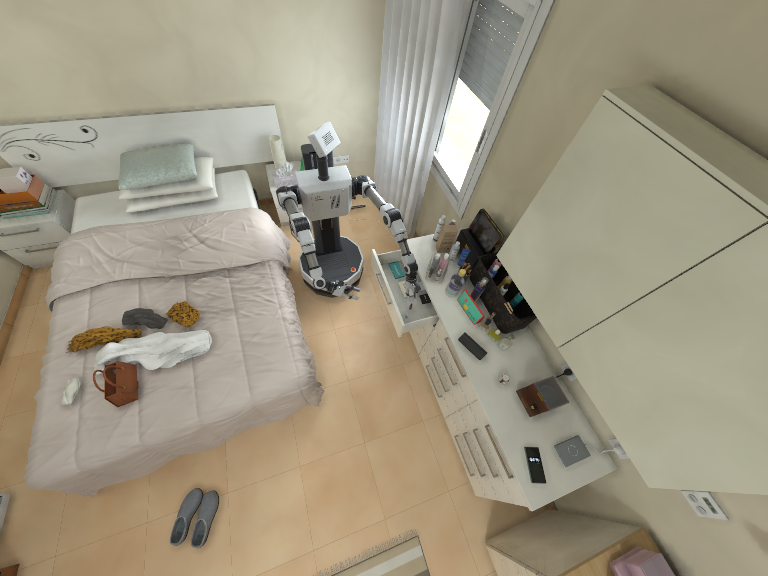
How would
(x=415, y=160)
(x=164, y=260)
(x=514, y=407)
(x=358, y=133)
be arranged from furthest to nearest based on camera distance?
(x=358, y=133), (x=415, y=160), (x=164, y=260), (x=514, y=407)

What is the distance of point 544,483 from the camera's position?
131.6 cm

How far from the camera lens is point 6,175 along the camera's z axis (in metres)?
2.074

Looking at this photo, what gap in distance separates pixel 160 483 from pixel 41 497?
0.659m

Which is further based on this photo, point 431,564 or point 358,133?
point 358,133

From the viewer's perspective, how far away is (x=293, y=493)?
6.127 feet

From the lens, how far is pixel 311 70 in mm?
2303

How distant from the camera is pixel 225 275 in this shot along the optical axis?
208.1 cm

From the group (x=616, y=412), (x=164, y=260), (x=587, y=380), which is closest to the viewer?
(x=616, y=412)

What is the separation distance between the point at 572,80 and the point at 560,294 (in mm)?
861

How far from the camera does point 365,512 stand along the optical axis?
1848 mm

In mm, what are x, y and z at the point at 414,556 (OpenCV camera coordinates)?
(184, 1616, 1752)

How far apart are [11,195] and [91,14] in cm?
141.3

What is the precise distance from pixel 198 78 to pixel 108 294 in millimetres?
1650

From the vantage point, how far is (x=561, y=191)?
1.111 meters

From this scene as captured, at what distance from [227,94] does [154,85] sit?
18.24 inches

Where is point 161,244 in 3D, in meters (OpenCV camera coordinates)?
(-1.610, -0.315, 2.107)

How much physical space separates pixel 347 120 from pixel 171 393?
256.3cm

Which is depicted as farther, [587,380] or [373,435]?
[373,435]

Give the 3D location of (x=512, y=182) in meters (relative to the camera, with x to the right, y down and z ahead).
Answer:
(0.707, -0.580, 1.602)

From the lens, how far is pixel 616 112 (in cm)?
87.4

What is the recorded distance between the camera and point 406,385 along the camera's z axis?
2.288 m

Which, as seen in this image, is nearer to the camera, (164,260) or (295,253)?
(164,260)
